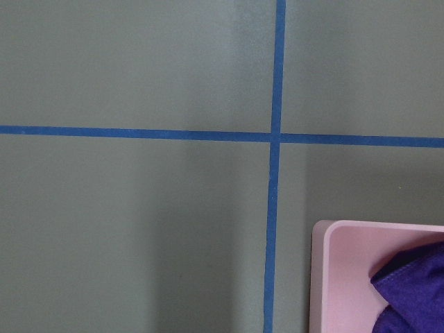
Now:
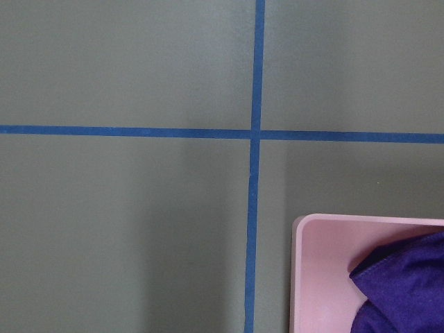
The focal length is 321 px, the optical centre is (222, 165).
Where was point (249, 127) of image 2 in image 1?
[269, 131]
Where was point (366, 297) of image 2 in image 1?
[387, 303]
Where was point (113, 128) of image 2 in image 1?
[131, 130]
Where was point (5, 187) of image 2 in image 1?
[22, 188]
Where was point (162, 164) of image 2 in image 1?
[181, 167]
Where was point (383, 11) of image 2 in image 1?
[406, 14]
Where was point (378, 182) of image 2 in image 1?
[400, 187]
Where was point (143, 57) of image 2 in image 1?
[162, 59]
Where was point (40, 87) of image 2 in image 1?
[58, 88]
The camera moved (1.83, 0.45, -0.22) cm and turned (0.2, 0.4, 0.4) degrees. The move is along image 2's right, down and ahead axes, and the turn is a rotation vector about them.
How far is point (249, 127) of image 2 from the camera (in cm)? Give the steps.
Match in image 1: (269, 131)
Lens distortion: small
Without the rotation = (269, 131) rotated by (-0.2, -0.4, -0.4) degrees = (266, 132)
Parallax in x = 266 - 249 = 17 px
Pixels from centre = 266 - 222 = 44 px
Depth = (focal length · move right - pixels from centre · move ahead) / parallax = (321 · 1.83 - 44 · (-0.22)) / 17 = (587.43 - (-9.68)) / 17 = 597.11 / 17 = 35.1 cm
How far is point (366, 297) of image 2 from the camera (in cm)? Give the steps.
Match in image 1: (387, 303)
Lens distortion: small
Without the rotation = (387, 303) rotated by (-0.2, -0.4, -0.4) degrees = (385, 303)
Parallax in x = 385 - 366 = 19 px
Pixels from centre = 385 - 222 = 163 px
Depth = (focal length · move right - pixels from centre · move ahead) / parallax = (321 · 1.83 - 163 · (-0.22)) / 19 = (587.43 - (-35.86)) / 19 = 623.29 / 19 = 32.8 cm
